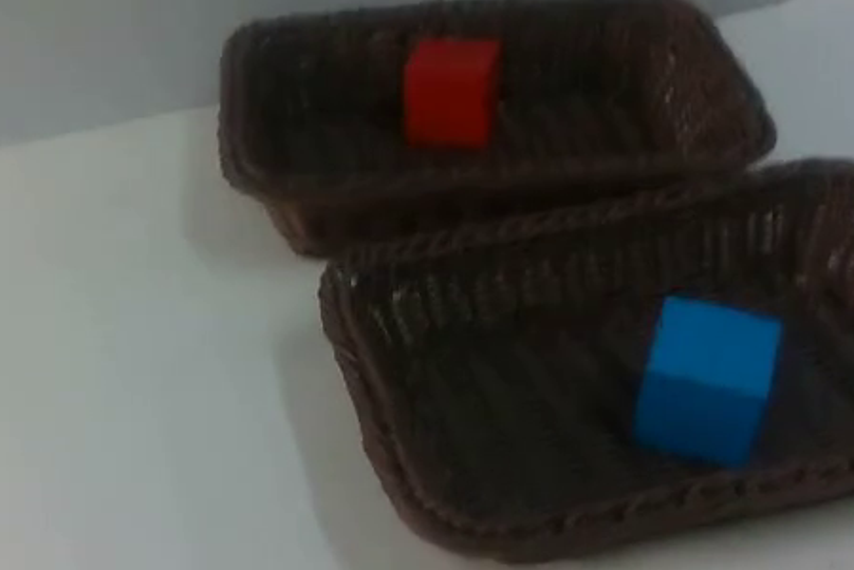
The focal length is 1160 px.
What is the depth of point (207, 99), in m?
0.79
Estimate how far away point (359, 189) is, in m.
0.60
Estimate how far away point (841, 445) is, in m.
0.52
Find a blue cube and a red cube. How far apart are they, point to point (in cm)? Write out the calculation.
Blue cube: pixel (708, 377), depth ≈ 49.2 cm
Red cube: pixel (450, 78), depth ≈ 67.8 cm
Difference in the image plane ≈ 18.7 cm
Depth difference = 67.8 − 49.2 = 18.6 cm
Distance = √(difference in the image plane² + depth difference²) = √(18.7² + 18.6²) = 26.4 cm
